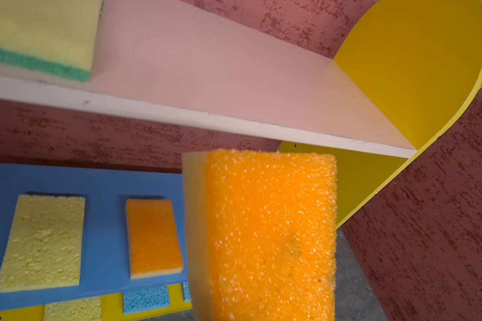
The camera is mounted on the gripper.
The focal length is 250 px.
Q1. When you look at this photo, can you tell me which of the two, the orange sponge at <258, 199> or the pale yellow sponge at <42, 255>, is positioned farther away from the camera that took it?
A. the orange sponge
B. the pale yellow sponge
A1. B

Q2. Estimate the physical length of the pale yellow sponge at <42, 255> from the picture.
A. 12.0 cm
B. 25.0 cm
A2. A

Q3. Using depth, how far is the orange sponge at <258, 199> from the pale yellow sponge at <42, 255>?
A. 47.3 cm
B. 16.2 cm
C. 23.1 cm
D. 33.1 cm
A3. D

